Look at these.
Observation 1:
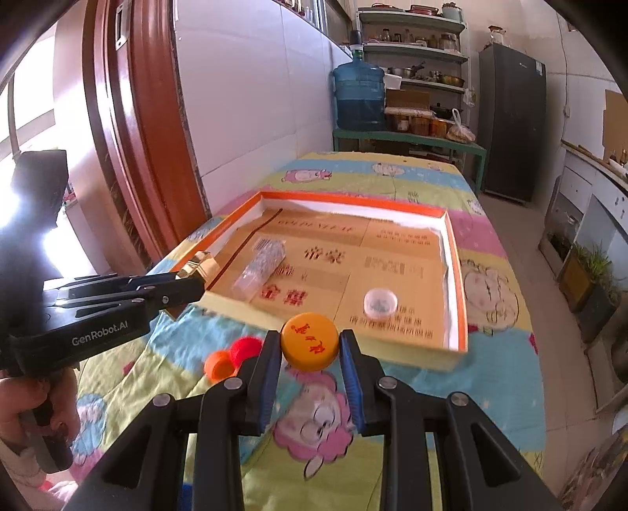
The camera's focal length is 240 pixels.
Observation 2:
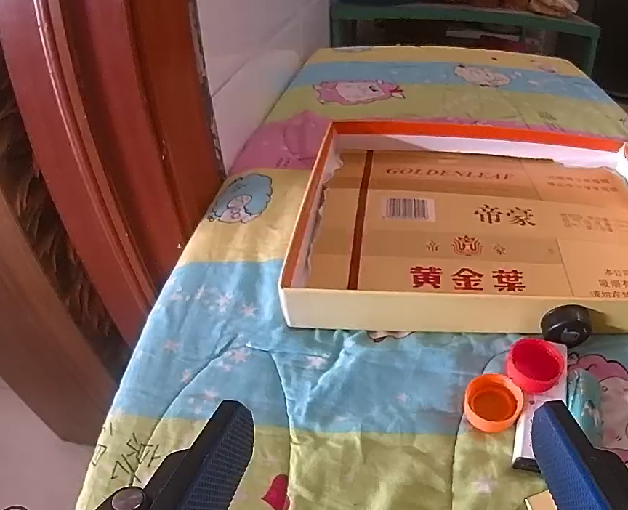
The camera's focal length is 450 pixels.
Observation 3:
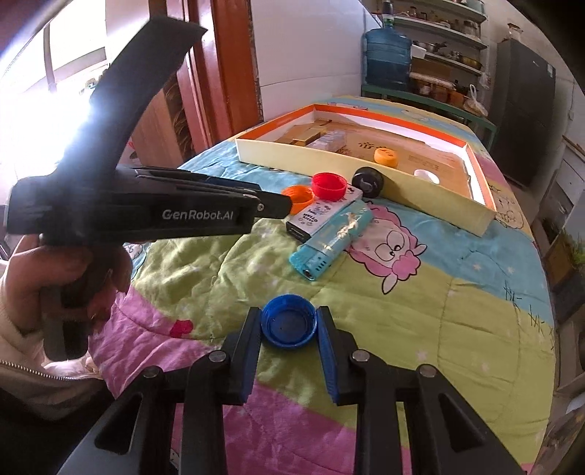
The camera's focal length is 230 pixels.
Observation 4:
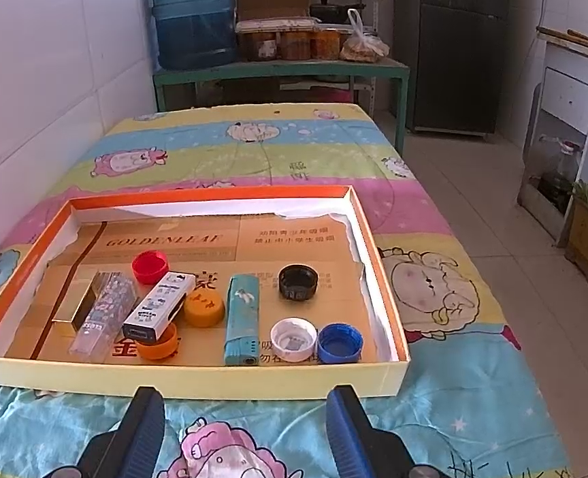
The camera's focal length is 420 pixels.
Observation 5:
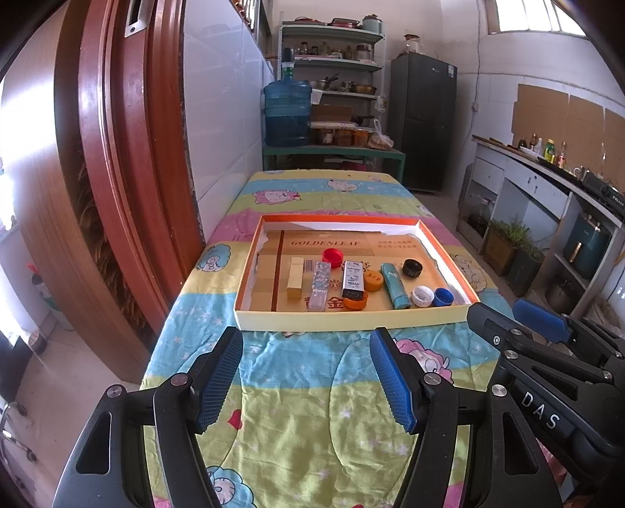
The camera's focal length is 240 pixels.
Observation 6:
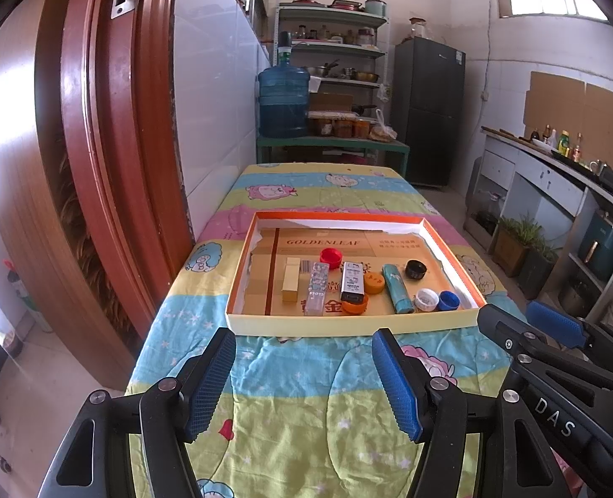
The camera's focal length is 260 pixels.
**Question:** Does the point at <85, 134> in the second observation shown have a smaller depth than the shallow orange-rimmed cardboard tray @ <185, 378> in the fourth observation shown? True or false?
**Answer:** false

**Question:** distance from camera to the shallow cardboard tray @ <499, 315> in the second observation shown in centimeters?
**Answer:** 23.5 cm

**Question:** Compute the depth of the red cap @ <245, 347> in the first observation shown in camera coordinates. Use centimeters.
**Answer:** 17.6 cm

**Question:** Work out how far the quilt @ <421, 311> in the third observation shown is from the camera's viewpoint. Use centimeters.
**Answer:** 12.3 cm

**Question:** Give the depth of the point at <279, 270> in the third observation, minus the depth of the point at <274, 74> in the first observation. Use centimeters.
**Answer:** -33.6 cm

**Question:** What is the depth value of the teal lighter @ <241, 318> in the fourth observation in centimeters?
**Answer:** 28.2 cm

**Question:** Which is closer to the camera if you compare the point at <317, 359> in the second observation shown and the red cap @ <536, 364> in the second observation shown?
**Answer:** the red cap @ <536, 364> in the second observation shown

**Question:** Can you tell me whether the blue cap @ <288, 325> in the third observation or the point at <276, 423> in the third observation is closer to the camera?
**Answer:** the point at <276, 423> in the third observation

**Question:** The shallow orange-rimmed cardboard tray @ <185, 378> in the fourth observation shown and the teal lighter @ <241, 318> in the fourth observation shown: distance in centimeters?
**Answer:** 6.8 cm

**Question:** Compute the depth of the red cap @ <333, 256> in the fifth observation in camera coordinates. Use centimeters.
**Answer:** 35.5 cm

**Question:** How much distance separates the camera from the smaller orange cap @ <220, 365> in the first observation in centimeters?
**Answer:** 17.9 cm

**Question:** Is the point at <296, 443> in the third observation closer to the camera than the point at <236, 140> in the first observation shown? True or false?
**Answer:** true

